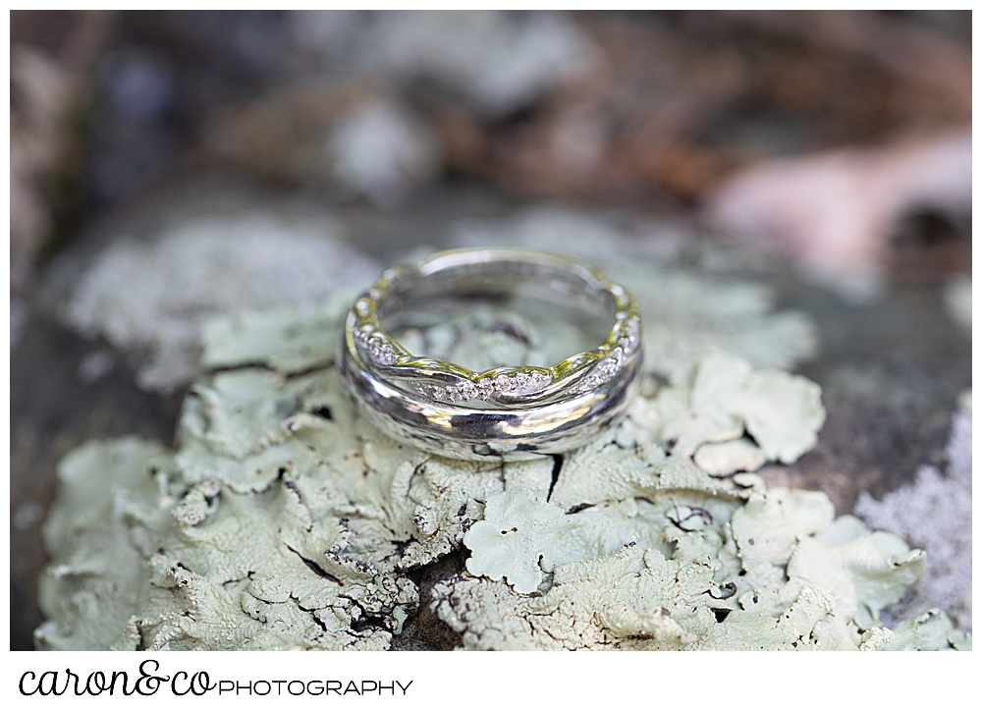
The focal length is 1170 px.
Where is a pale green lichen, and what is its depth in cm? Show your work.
Location: (395, 507)
Edges: (51, 514), (917, 555)
Span in the image = √((917 − 51)² + (555 − 514)²) = 867 px
Real span ≈ 5.9 cm
Distance from the camera = focal length × real span / span in the image = 1170 × 5.9 / 867 = 8.0 cm
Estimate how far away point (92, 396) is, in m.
0.097
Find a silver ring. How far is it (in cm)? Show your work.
Location: (492, 393)
Edges: (339, 360), (639, 357)
Span in the image = √((639 − 339)² + (360 − 357)²) = 300 px
Real span ≈ 2.1 cm
Distance from the camera = focal length × real span / span in the image = 1170 × 2.1 / 300 = 8.2 cm
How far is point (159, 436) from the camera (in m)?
0.092
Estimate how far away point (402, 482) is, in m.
0.080
